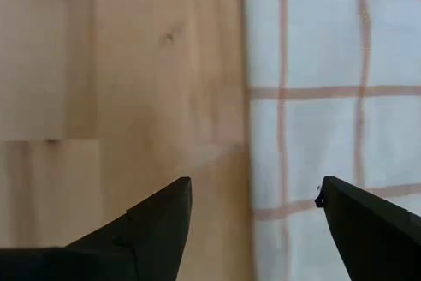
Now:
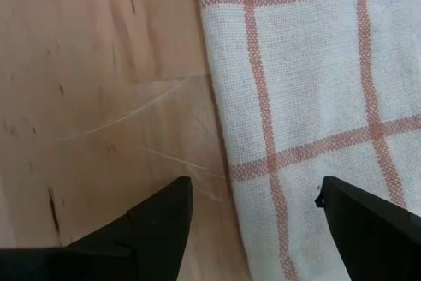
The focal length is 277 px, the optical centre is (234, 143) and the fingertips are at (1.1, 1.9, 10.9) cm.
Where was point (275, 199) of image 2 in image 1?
[284, 236]
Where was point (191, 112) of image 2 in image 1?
[232, 169]
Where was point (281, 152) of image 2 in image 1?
[292, 203]
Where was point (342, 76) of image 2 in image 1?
[338, 153]
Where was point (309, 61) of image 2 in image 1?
[316, 141]
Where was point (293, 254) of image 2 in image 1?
[292, 279]
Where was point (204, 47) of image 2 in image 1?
[247, 127]
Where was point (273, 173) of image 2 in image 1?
[284, 217]
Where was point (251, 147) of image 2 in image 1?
[270, 198]
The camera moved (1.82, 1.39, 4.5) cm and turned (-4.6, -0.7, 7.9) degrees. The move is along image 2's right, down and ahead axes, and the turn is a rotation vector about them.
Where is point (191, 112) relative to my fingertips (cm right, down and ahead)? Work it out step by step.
Same point in image 1: (232, 169)
Lens distortion: small
Without the rotation = (232, 169) rotated by (4.6, 0.7, -7.9) degrees = (237, 147)
Disparity in x = 237 - 191 = 46 px
Pixels from centre = 237 - 234 = 3 px
Depth = (focal length × move right - pixels from centre × move ahead) / disparity = (277 × 1.82 - 3 × 4.5) / 46 = (504.14 - 13.5) / 46 = 490.64 / 46 = 10.7 cm
Right of the camera = (x - centre x) × depth / focal length = (191 - 234) × 10.7 / 277 = -1.7 cm
Down from the camera = (y - centre y) × depth / focal length = (112 - 143) × 10.7 / 277 = -1.2 cm
Offset = (right, down, depth) - fingertips = (-1.7, -1.2, 10.7) - (1.1, 1.9, 10.9) = (-2.8, -3.1, -0.2) cm
Would the fingertips close on that exact spot? no
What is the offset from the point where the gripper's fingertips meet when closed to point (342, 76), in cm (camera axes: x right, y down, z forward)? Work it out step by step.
Same point in image 1: (338, 153)
Lens distortion: small
Without the rotation = (338, 153) rotated by (4.6, 0.7, -7.9) degrees = (341, 116)
Disparity in y = 116 - 76 = 40 px
Pixels from centre = 116 - 143 = -27 px
Depth = (focal length × move down - pixels from centre × move ahead) / disparity = (277 × 1.39 - (-27) × 4.5) / 40 = (385.03 - (-121.5)) / 40 = 506.53 / 40 = 12.7 cm
Right of the camera = (x - centre x) × depth / focal length = (342 - 234) × 12.7 / 277 = 5.0 cm
Down from the camera = (y - centre y) × depth / focal length = (76 - 143) × 12.7 / 277 = -3.1 cm
Offset = (right, down, depth) - fingertips = (5.0, -3.1, 12.7) - (1.1, 1.9, 10.9) = (3.9, -5.0, 1.8) cm
Would the fingertips close on that exact spot? no
